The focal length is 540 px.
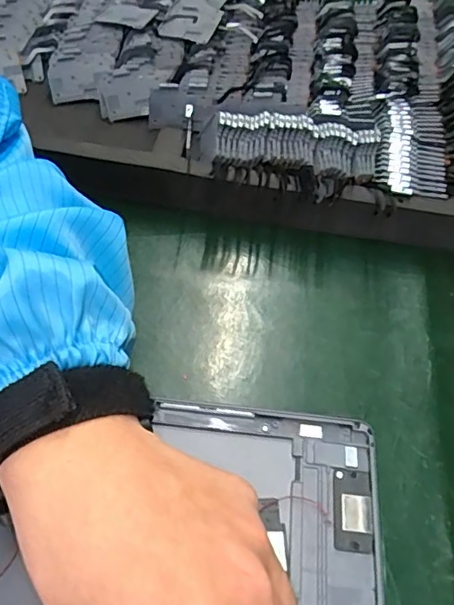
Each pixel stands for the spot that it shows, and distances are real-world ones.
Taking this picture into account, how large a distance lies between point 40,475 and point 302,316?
212 mm

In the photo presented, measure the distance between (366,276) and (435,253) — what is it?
5.3 centimetres

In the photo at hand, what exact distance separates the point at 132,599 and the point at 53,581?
1.10 inches

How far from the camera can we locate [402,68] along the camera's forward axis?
1.353 ft

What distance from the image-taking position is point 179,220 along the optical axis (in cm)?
39.3

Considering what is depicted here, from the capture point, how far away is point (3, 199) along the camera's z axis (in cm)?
25.5

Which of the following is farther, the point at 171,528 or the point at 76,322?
the point at 76,322

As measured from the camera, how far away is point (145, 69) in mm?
418

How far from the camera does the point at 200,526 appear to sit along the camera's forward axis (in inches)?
7.42

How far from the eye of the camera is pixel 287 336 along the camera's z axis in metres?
0.349

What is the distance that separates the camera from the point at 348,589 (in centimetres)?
25.5

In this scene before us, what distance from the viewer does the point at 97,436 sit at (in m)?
0.197

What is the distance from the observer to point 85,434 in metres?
0.196

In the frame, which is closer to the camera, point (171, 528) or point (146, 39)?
point (171, 528)

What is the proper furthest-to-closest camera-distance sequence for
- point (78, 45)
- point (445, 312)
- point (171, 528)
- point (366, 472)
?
point (78, 45)
point (445, 312)
point (366, 472)
point (171, 528)

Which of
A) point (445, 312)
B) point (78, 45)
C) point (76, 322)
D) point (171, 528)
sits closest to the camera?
point (171, 528)

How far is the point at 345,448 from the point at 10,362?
17.5 cm

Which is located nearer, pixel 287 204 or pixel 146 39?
pixel 287 204

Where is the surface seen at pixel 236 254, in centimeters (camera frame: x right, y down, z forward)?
(0.7, -3.5, 38.3)

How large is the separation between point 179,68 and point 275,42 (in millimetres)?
88

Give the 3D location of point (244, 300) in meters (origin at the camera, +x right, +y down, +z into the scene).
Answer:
(0.012, -0.002, 0.361)

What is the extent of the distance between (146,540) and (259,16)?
1.395 feet

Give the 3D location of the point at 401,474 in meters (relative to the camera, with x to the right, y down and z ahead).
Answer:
(0.097, 0.095, 0.306)
